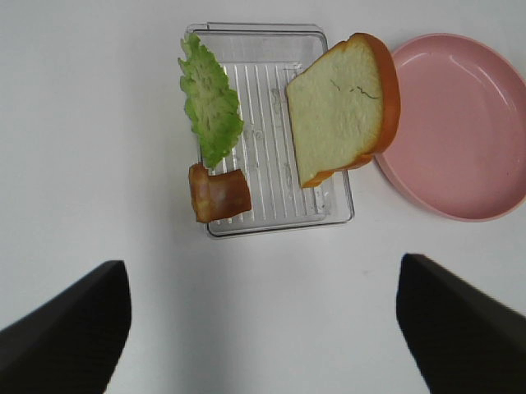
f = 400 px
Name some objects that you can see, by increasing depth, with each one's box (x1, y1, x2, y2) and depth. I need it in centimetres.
bread slice: [286, 33, 400, 187]; 33.2 cm
green lettuce leaf: [178, 33, 243, 168]; 37.8 cm
clear plastic tray: [187, 23, 353, 236]; 42.5 cm
pink plate: [376, 34, 526, 221]; 45.6 cm

